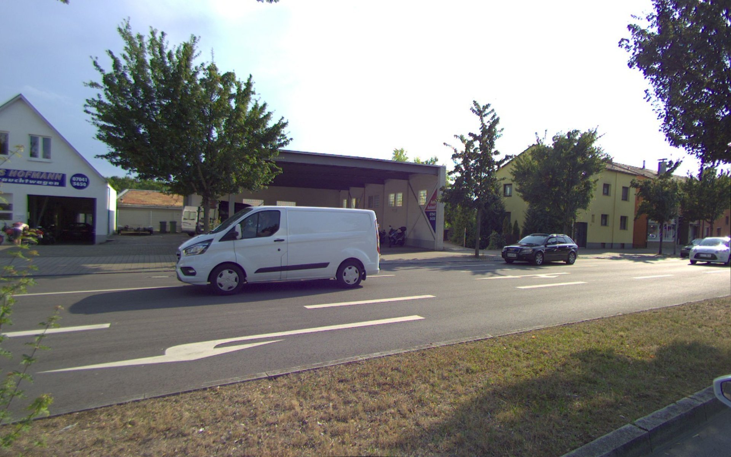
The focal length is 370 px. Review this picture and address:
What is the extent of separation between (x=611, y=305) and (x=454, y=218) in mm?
23084

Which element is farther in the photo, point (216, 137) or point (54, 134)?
point (54, 134)

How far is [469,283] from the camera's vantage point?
10.0 m

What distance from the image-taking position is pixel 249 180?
1473 centimetres

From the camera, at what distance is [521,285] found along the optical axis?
9979mm

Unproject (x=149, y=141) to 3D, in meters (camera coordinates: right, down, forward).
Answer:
(-7.17, -2.81, 12.30)

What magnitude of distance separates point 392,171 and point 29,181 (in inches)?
857

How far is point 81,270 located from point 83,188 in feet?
48.8

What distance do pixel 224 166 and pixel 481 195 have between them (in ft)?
43.1

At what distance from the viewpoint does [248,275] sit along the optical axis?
27.1 ft

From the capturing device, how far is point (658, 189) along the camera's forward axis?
30.2m

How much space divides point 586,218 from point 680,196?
467 inches

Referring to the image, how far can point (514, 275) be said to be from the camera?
11850 mm

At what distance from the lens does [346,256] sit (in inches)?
368

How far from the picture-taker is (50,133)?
851 inches

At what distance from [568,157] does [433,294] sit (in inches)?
719

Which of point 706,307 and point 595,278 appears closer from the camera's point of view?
point 706,307

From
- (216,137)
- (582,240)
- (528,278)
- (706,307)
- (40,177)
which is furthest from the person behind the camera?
(582,240)

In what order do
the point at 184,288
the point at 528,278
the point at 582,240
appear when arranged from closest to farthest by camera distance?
the point at 184,288 → the point at 528,278 → the point at 582,240

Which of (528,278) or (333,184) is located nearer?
(528,278)

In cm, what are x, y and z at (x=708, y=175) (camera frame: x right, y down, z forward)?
(3164, -496, 3485)

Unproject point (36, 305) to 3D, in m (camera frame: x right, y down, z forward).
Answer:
(-5.69, 1.23, 6.43)

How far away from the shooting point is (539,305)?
7.24m
